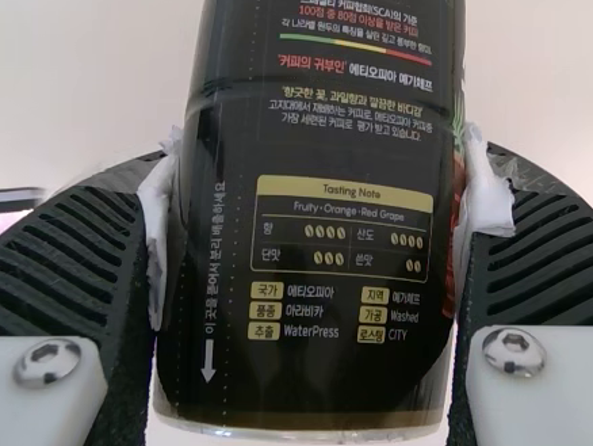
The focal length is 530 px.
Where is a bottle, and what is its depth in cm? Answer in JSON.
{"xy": [308, 317], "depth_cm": 8.6}
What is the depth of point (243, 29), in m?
0.095
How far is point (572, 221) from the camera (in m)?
0.089
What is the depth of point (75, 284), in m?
0.079
